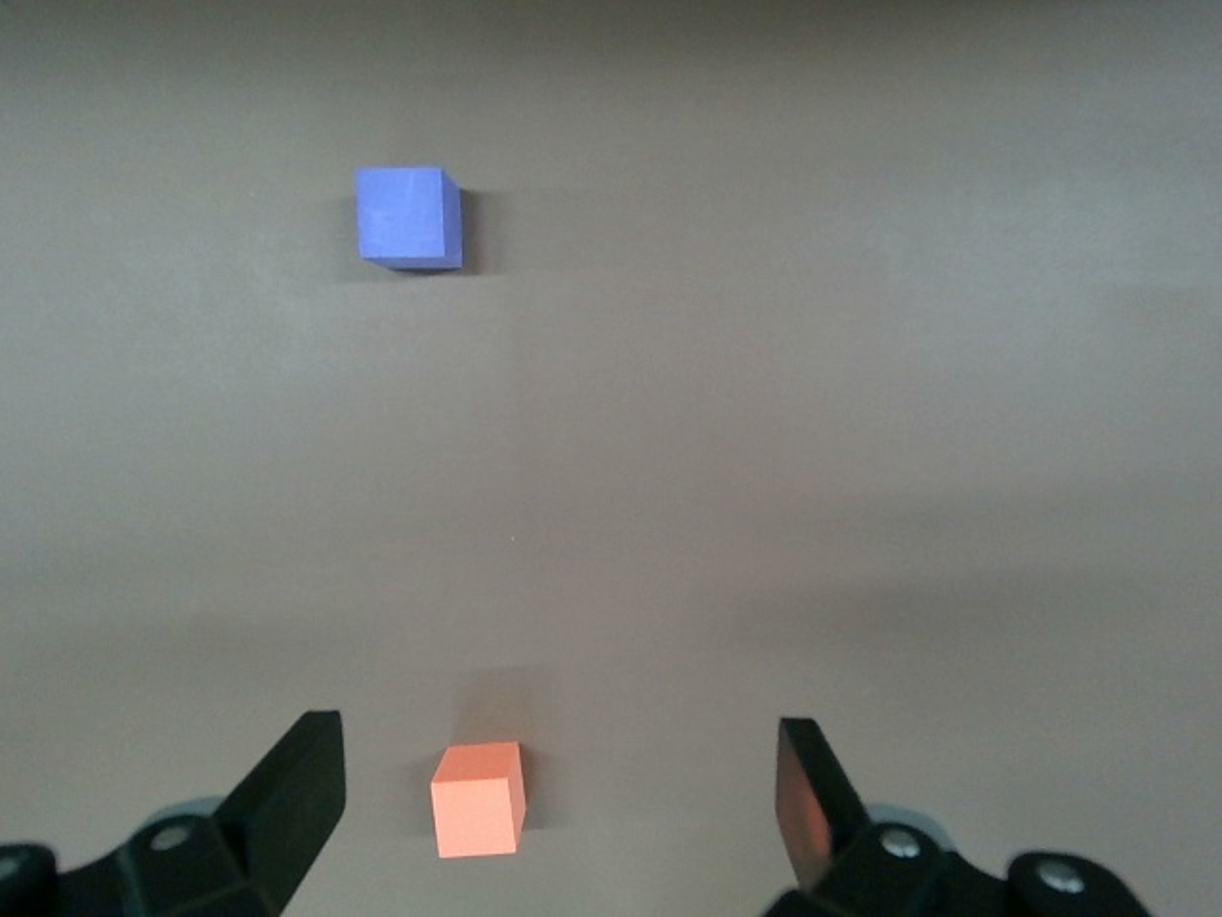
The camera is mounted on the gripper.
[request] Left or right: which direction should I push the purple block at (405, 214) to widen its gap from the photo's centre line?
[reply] left
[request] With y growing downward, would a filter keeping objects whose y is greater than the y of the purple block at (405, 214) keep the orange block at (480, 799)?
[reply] yes
